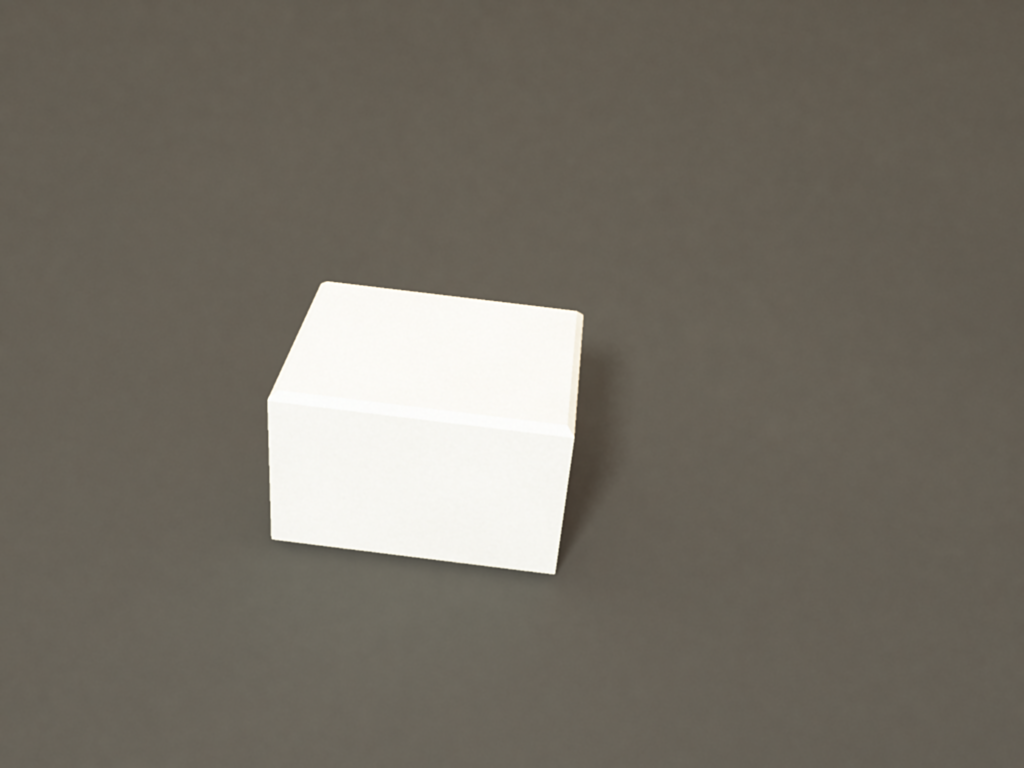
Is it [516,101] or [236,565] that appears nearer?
[236,565]

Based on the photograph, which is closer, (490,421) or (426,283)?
(490,421)

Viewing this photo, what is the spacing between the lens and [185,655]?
0.17 m

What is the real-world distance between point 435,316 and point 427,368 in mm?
16

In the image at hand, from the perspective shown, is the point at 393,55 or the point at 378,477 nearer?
the point at 378,477

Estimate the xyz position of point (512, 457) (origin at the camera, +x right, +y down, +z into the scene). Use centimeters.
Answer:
(0.0, 1.1, 18.3)

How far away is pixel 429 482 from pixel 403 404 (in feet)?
0.04

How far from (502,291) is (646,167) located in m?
0.09

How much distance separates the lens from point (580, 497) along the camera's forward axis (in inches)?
8.41

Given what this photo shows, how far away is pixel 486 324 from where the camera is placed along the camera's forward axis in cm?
20.3

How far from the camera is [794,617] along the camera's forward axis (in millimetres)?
193

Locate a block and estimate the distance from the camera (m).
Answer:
[426, 427], 0.181 m

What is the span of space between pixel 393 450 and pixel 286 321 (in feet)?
0.26

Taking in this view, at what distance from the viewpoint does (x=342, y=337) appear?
7.69 inches

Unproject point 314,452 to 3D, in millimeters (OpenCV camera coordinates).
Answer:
(-30, 10, 185)

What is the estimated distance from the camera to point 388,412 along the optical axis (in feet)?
0.59

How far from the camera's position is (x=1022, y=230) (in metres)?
0.33

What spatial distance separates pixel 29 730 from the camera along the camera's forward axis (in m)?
0.16
